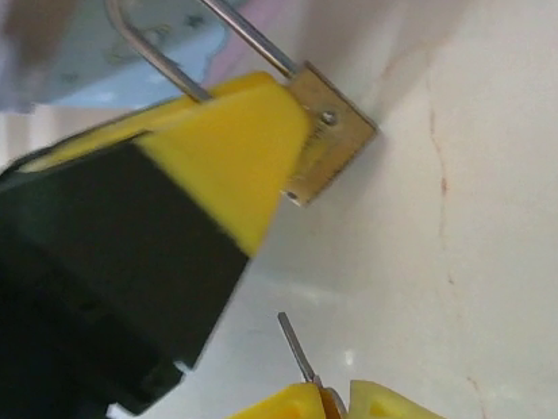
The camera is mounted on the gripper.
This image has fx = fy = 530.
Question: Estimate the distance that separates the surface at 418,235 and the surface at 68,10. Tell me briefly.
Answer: roughly 10.9 cm

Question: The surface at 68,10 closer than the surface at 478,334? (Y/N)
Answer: N

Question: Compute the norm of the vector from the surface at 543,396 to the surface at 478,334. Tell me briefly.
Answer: 1.9 cm or so.

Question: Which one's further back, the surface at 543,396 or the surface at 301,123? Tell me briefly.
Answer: That's the surface at 301,123.

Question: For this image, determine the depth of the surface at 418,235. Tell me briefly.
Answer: 13.3 cm, roughly.

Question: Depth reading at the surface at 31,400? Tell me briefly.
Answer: Somewhere near 11.4 cm.

